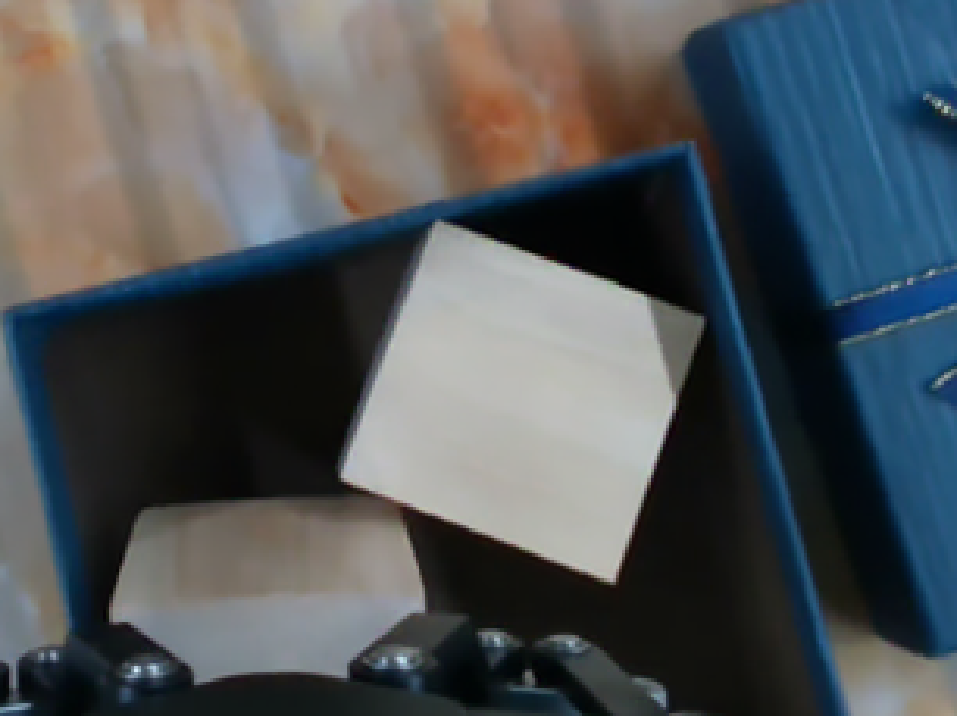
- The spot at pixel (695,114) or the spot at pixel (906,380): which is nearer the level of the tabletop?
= spot at pixel (695,114)
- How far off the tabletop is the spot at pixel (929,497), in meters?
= 0.032
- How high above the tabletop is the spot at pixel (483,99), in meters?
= 0.000
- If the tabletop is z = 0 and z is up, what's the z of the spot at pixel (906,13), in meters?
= 0.033
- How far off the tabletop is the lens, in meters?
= 0.357
